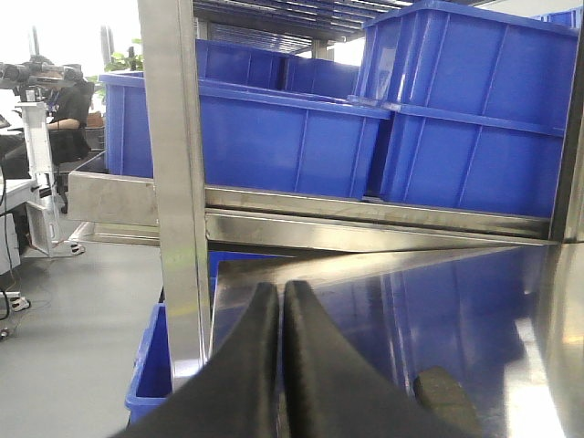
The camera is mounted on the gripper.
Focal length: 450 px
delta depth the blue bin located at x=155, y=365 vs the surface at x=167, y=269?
12.1 inches
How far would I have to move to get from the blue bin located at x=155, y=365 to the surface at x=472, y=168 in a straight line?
28.7 inches
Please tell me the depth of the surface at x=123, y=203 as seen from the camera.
26.0 inches
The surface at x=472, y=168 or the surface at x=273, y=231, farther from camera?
The surface at x=472, y=168
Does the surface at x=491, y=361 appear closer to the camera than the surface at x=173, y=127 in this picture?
Yep
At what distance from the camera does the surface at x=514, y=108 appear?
29.0 inches
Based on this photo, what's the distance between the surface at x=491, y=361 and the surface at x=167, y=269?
16.4 inches
